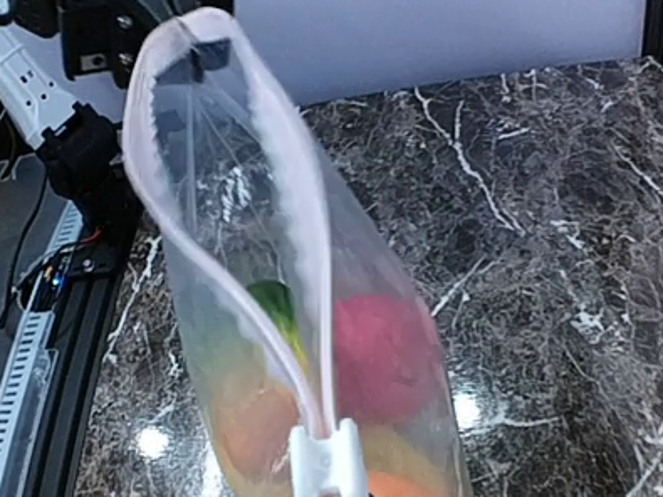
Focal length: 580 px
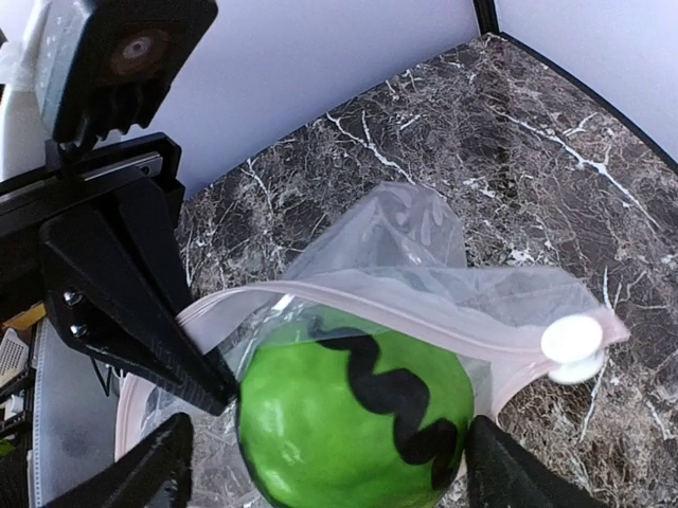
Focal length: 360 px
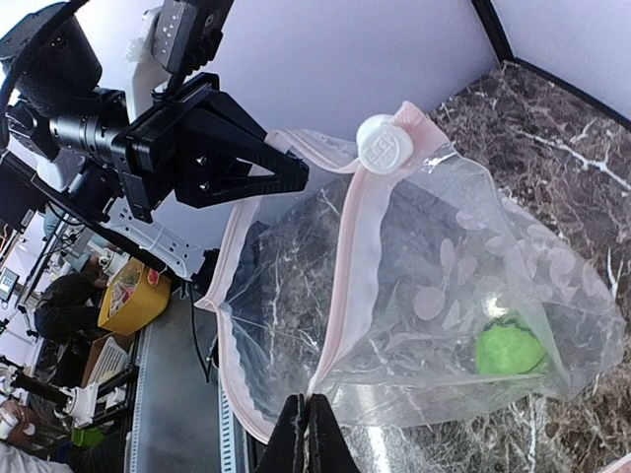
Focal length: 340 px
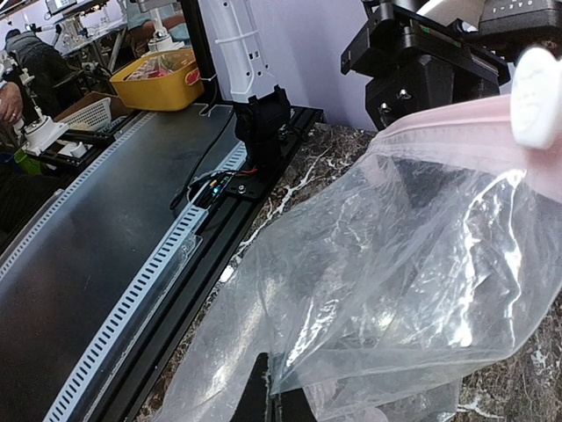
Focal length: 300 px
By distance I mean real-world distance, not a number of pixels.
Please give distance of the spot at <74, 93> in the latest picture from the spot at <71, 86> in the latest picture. 7.9 cm
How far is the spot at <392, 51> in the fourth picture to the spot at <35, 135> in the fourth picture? 102.2 cm
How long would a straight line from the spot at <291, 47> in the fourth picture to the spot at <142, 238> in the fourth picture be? 49.6 cm
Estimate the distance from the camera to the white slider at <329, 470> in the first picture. 8.4 cm
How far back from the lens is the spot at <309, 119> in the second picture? 64.7 cm
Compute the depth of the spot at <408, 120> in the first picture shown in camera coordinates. 69.4 cm
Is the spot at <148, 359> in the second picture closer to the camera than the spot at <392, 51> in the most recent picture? Yes
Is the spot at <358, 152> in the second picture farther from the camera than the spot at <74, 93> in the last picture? No
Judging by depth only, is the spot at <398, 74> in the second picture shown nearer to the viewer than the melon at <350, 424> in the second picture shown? No
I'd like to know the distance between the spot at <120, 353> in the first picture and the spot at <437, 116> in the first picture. 45.6 cm
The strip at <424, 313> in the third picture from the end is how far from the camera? 10.0 cm
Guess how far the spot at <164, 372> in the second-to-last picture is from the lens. 74.7 cm
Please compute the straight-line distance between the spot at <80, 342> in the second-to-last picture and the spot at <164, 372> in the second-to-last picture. 253.5 cm
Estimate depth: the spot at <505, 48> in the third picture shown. 57.4 cm
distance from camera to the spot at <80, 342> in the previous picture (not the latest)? 251.2 cm
